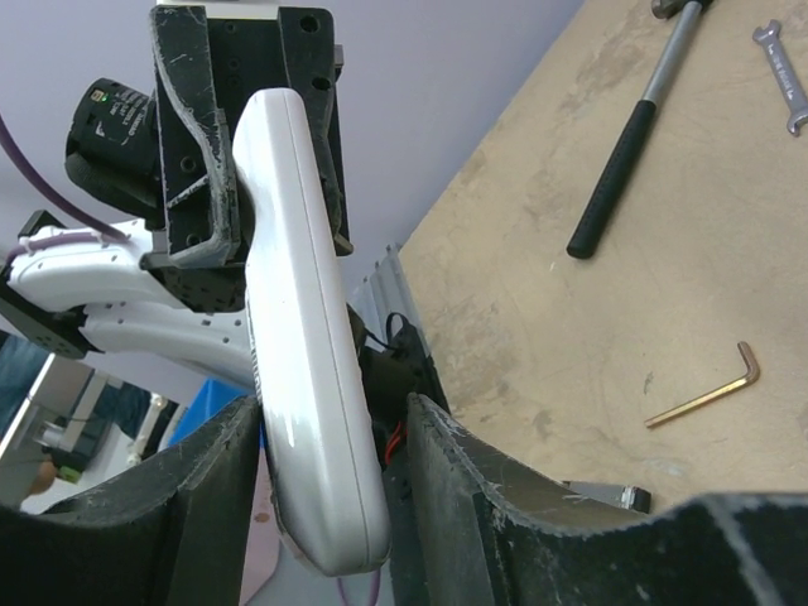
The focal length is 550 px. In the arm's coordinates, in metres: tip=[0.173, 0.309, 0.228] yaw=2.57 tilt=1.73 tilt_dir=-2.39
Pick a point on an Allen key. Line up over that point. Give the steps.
Allen key: pixel (748, 379)
Where the gripper would land: below the image
Gap right in the image ~ 0.056 m
Gap up in the image ~ 0.093 m
Image right, in the arm's axes = (cos(yaw), sin(yaw)) = (cos(2.57), sin(2.57)) = (-0.841, 0.541)
Image up, in the arm's axes = (-sin(yaw), cos(yaw)) = (-0.541, -0.841)
Move = gap right * image right + gap up * image up = 0.056 * (-0.841, 0.541) + 0.093 * (-0.541, -0.841) = (-0.097, -0.048) m
Goal = tip + move = (0.173, 0.309) + (-0.097, -0.048) = (0.076, 0.261) m
Length of the move = sqrt((-0.097)**2 + (-0.048)**2) = 0.108 m
Already lined up (within 0.02 m)? 0.108 >= 0.02, so no
